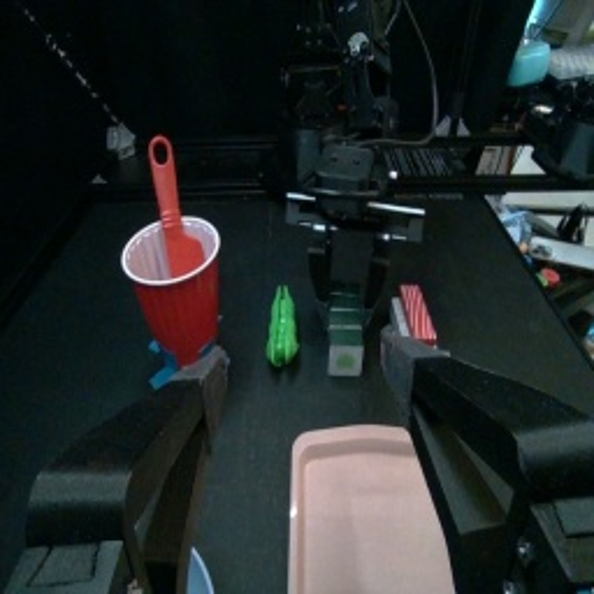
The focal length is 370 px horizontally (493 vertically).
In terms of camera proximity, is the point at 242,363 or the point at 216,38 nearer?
the point at 242,363

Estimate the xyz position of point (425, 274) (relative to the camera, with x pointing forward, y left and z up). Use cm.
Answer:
(55.3, -19.4, 2.8)

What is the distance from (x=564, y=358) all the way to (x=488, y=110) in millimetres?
561

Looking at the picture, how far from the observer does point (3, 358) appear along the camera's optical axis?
1.525ft

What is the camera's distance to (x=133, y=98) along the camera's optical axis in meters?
0.890

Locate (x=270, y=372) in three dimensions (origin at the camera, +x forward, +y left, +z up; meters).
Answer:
(0.436, 0.033, -0.065)

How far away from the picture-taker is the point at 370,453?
0.361m

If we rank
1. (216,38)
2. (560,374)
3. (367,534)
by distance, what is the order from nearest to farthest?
(367,534) → (560,374) → (216,38)

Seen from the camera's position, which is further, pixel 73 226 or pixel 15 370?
pixel 73 226

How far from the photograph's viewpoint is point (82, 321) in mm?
503

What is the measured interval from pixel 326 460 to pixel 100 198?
638mm

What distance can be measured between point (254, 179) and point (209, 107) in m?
0.265

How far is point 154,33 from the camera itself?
82.6 centimetres

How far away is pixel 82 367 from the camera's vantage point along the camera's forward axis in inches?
17.67

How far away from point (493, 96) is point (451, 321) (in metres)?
0.551

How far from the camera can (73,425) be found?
39.6 cm

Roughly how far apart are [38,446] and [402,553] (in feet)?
1.227

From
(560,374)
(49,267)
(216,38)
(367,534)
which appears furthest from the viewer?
(216,38)

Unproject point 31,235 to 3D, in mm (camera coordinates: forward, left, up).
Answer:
(625, 464, 84)

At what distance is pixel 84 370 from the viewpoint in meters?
0.447

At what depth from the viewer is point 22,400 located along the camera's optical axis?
1.380 ft

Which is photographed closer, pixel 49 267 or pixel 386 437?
pixel 386 437

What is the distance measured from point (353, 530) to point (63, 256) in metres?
0.572
